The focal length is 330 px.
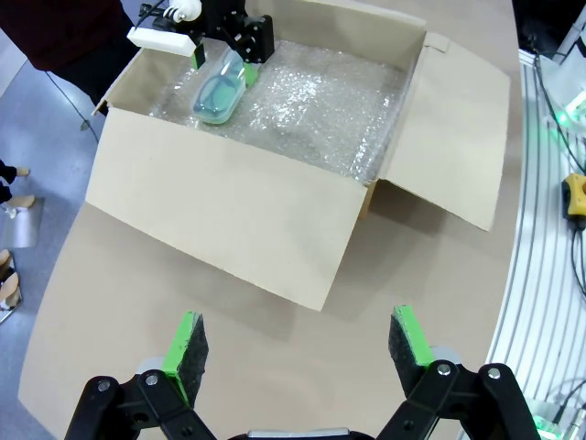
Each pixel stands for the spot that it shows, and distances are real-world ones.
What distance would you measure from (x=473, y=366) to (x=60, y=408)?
558 millimetres

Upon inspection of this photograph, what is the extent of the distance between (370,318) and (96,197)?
366mm

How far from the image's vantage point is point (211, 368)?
1.154 ft

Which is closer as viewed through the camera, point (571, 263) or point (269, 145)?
point (269, 145)

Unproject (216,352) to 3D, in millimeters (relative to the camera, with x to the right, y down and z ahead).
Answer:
(-87, 146, 357)

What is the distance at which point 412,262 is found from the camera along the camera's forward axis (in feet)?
1.21

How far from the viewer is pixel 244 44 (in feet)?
1.15

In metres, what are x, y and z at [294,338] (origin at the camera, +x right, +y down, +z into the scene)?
(0.002, 0.126, 0.354)

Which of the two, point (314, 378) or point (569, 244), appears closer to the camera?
point (314, 378)

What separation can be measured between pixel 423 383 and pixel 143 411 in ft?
0.28

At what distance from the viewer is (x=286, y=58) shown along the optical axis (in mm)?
478

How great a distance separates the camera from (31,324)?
1.36m

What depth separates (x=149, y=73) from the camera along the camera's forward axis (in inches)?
16.95

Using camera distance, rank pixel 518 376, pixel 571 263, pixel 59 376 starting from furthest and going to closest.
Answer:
pixel 571 263, pixel 518 376, pixel 59 376

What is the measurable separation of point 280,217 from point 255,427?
0.778 feet

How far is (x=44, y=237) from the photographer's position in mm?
1533

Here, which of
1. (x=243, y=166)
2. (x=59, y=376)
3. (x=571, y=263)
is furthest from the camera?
(x=571, y=263)

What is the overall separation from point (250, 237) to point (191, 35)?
23.7 centimetres

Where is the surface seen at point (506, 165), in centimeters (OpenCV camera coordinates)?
(30.1, -8.4, 39.4)

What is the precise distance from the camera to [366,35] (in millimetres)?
416

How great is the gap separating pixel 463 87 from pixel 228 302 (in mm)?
376

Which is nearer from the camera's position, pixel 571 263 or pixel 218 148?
pixel 218 148

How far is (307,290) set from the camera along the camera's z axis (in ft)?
1.03
